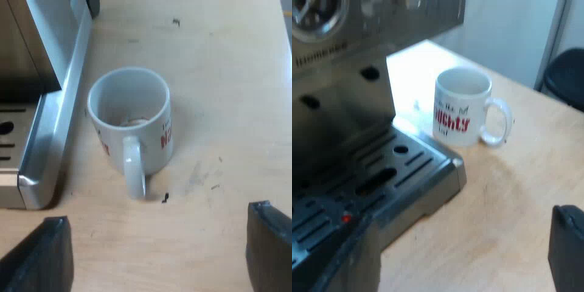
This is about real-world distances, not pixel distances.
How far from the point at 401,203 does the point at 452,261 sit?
8.8 centimetres

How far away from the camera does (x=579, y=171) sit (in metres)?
0.532

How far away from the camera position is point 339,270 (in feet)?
0.279

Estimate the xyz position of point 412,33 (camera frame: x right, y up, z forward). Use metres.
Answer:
(-0.020, 0.090, 0.298)

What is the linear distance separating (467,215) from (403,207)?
0.098 meters

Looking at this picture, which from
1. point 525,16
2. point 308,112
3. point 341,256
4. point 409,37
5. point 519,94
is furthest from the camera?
point 525,16

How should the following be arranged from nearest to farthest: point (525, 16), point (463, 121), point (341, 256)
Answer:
point (341, 256) < point (463, 121) < point (525, 16)

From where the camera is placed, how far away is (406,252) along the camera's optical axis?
0.415m

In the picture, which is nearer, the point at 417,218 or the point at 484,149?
the point at 417,218

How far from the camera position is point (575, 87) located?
103.3 centimetres

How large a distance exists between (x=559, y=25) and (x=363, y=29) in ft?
3.885

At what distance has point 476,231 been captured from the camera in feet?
1.450

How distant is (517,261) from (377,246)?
13.09 inches

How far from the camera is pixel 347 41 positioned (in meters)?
0.254

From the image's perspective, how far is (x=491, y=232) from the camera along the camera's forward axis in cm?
44.2

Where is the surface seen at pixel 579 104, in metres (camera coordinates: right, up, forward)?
(0.377, 0.109, 0.977)

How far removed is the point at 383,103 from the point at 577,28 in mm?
1007

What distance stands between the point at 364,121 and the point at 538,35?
102.6cm

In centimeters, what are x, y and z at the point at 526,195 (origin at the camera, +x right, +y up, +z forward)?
(12.0, -6.6, 49.2)

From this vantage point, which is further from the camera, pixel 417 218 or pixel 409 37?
pixel 417 218

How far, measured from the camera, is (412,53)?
76.0 cm

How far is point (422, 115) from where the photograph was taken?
606 millimetres

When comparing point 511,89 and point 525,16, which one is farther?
point 525,16
